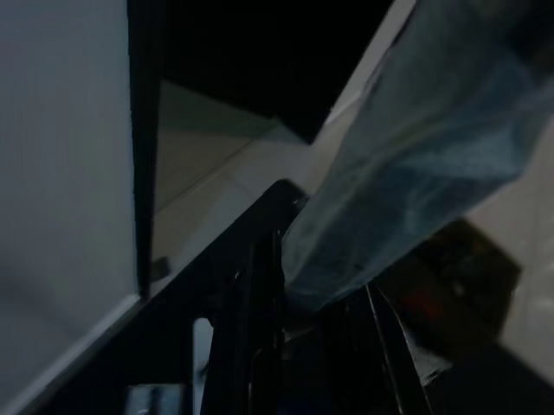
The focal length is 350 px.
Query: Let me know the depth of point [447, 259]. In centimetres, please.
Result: Somewhere near 94.5 centimetres.
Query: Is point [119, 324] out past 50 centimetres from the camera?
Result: Yes.
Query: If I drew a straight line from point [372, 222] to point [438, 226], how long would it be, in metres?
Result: Just about 0.014 metres.
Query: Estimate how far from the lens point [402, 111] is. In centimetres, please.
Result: Approximately 5.6 centimetres.
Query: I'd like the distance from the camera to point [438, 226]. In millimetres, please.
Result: About 68 millimetres from the camera.
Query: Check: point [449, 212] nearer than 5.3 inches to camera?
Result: Yes.
